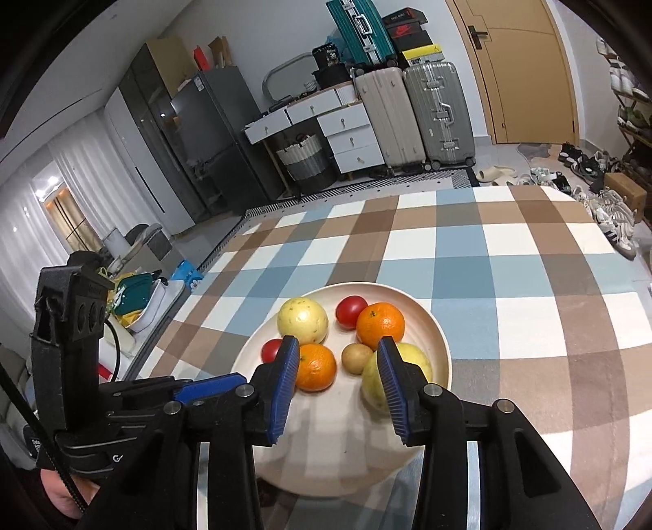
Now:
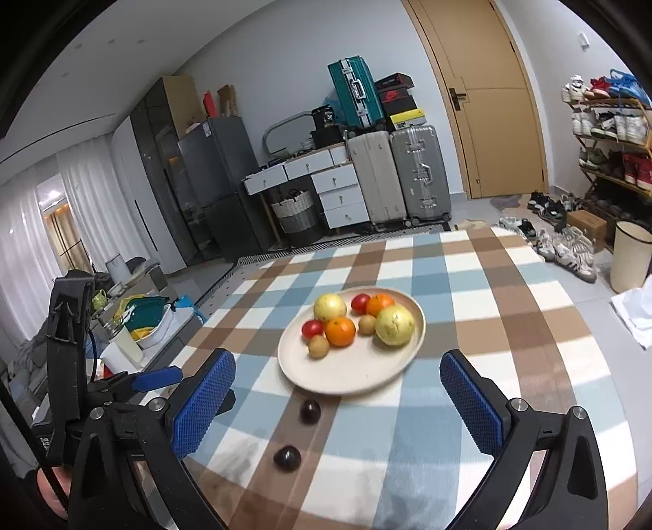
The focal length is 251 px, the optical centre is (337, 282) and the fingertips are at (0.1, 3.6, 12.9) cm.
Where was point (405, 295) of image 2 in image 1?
[420, 303]
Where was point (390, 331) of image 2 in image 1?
[380, 397]
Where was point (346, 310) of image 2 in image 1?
[328, 324]
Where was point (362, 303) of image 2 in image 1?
[352, 314]
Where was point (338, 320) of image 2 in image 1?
[308, 350]
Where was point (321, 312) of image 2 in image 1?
[287, 329]
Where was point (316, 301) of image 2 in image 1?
[280, 312]
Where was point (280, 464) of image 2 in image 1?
out of view
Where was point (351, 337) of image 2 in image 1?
[327, 379]
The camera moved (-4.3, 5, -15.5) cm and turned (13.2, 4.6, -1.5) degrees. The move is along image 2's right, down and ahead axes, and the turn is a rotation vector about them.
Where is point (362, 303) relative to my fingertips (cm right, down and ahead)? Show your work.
In image 1: (352, 314)
Lens distortion: small
With the camera's turn undone = (352, 314) rotated by (-13.2, -4.6, 1.5) degrees = (330, 376)
Disparity in y = 376 - 303 = 73 px
Pixels from centre = 376 - 282 = 94 px
Depth = (focal length · move down - pixels from centre · move ahead) / disparity = (251 · 5 - 94 · (-15.5)) / 73 = (1255 - (-1457)) / 73 = 2712 / 73 = 37.2 cm
Right of the camera = (x - centre x) · depth / focal length = (362 - 337) · 37.2 / 251 = 3.7 cm
Down from the camera = (y - centre y) · depth / focal length = (303 - 282) · 37.2 / 251 = 3.1 cm
From the fingertips = (right, down, depth) - fingertips = (3.7, 3.1, 37.2) - (0.1, 3.6, 12.9) = (3.6, -0.5, 24.3) cm
Is that point where the fingertips would close? no
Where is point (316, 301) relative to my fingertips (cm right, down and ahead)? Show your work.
In image 1: (280, 312)
Lens distortion: small
With the camera's turn undone = (280, 312) rotated by (-13.2, -4.6, 1.5) degrees = (253, 373)
Disparity in y = 373 - 301 = 72 px
Pixels from centre = 373 - 282 = 91 px
Depth = (focal length · move down - pixels from centre · move ahead) / disparity = (251 · 5 - 91 · (-15.5)) / 72 = (1255 - (-1410.5)) / 72 = 2665.5 / 72 = 37.0 cm
Right of the camera = (x - centre x) · depth / focal length = (316 - 337) · 37.0 / 251 = -3.1 cm
Down from the camera = (y - centre y) · depth / focal length = (301 - 282) · 37.0 / 251 = 2.8 cm
From the fingertips = (right, down, depth) - fingertips = (-3.1, 2.8, 37.0) - (0.1, 3.6, 12.9) = (-3.2, -0.8, 24.1) cm
Is that point where the fingertips would close? no
